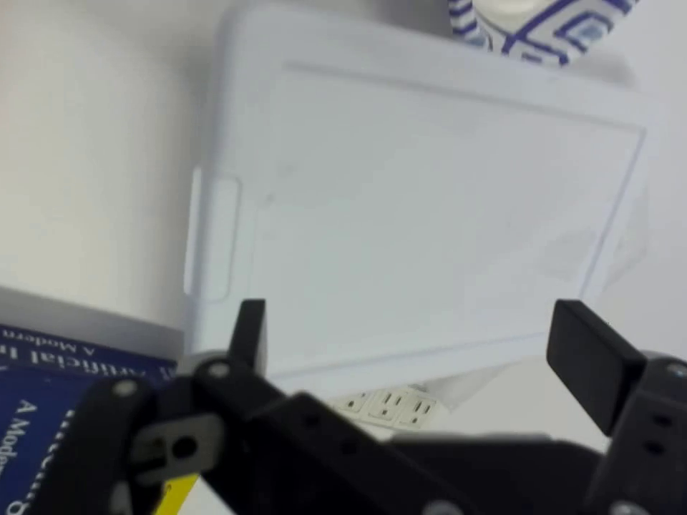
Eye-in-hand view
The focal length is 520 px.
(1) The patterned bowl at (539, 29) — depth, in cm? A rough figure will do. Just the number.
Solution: 30
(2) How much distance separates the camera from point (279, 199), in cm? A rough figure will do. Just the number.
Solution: 25
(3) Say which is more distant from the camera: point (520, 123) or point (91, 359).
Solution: point (520, 123)
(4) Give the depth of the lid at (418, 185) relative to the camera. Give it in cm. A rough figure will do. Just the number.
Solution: 29
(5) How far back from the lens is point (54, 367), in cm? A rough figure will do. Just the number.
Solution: 24
